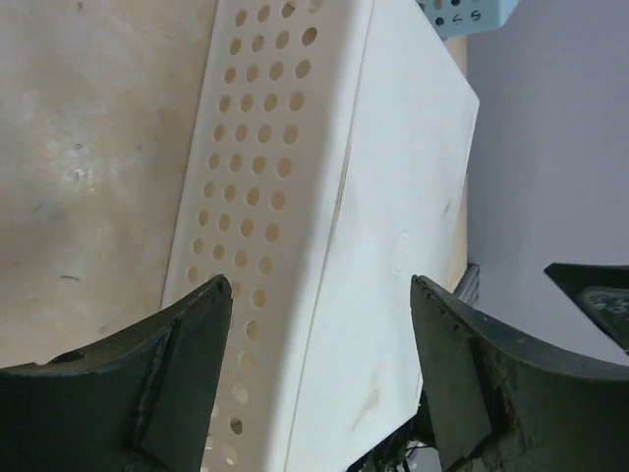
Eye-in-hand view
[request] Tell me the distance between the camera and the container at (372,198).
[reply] 18.5 cm
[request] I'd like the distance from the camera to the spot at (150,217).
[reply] 18.6 cm
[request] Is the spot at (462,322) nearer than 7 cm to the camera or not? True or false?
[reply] false
